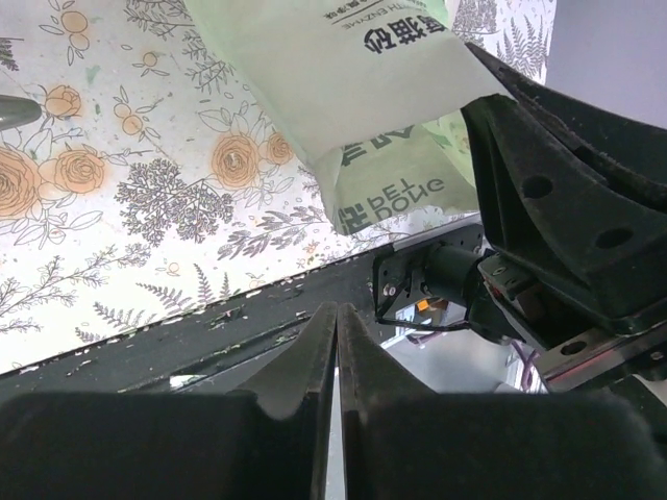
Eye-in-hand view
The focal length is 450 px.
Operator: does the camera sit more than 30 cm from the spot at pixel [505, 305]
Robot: No.
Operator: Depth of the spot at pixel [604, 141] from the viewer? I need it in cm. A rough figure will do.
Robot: 12 cm.
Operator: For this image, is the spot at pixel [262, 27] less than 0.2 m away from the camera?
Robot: Yes.
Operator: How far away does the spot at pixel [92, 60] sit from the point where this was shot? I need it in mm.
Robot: 261 mm.
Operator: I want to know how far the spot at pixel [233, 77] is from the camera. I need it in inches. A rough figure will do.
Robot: 13 in.
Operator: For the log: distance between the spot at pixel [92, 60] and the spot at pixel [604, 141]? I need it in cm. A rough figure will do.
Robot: 27 cm.
